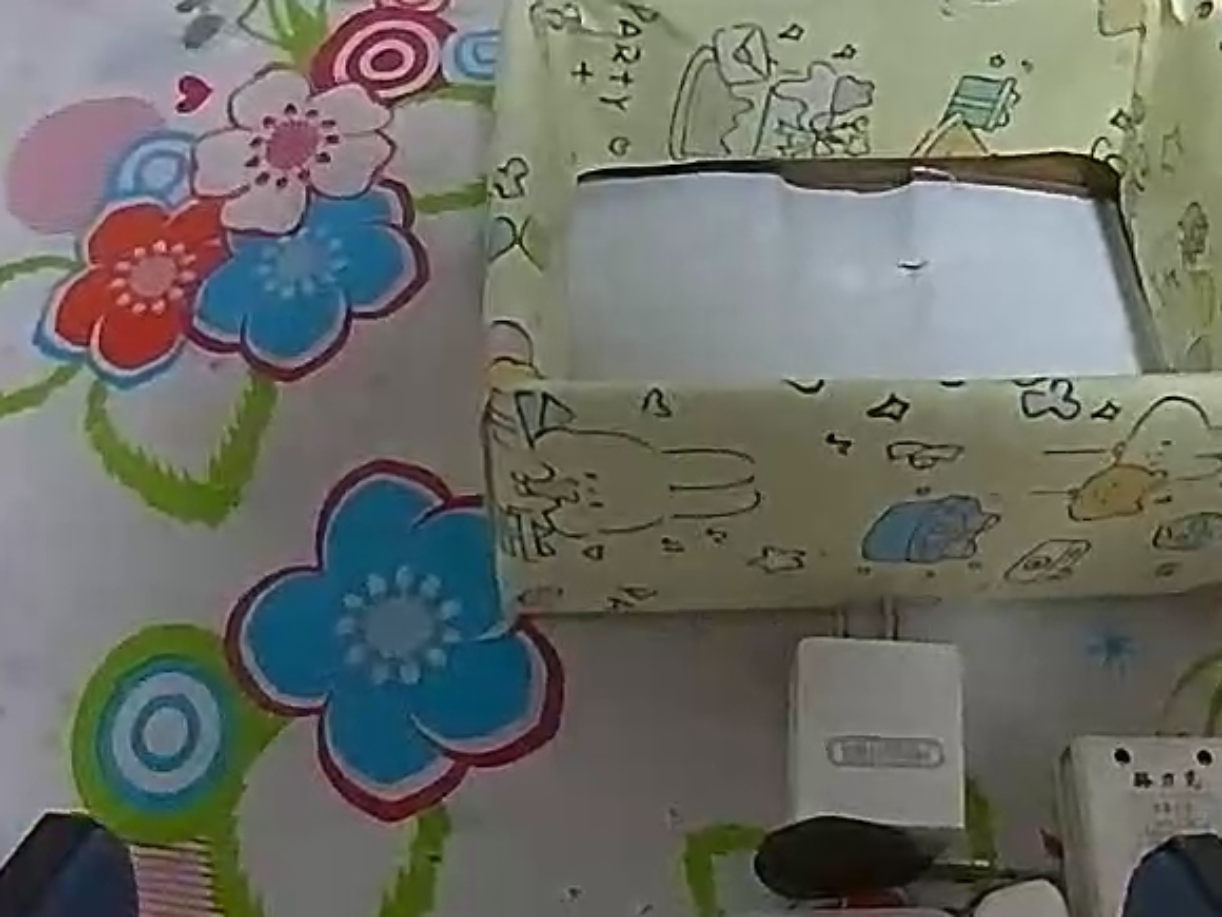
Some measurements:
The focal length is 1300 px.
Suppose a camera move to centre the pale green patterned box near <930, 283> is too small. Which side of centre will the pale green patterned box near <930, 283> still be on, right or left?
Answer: Right
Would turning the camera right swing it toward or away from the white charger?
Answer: Toward
